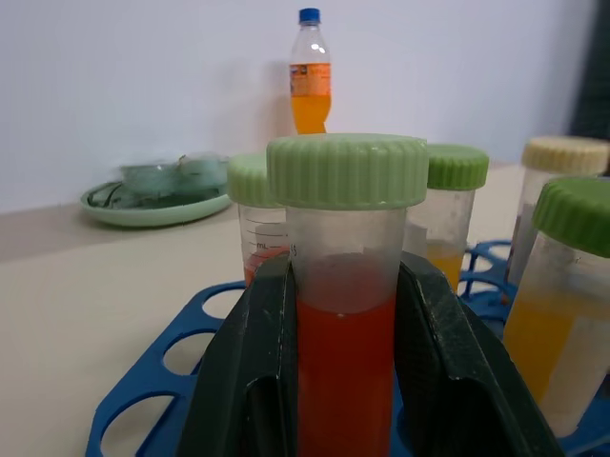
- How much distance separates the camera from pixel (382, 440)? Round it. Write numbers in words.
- Four inches.
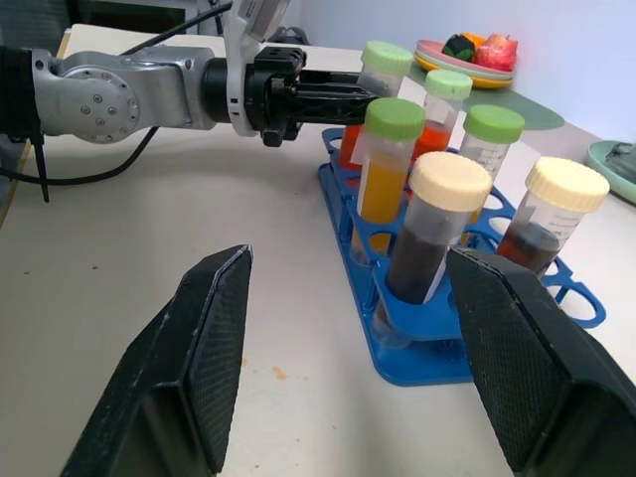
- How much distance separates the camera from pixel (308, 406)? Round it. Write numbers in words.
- Eight inches.
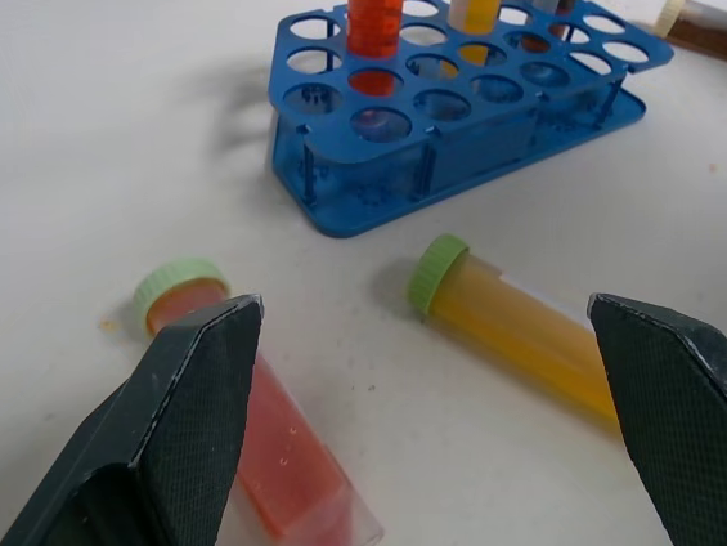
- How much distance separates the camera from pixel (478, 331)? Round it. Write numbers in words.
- Eight inches.
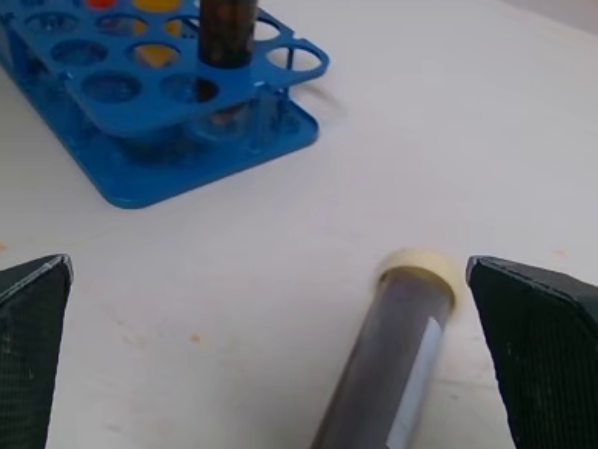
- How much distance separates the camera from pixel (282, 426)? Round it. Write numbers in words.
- Eight inches.
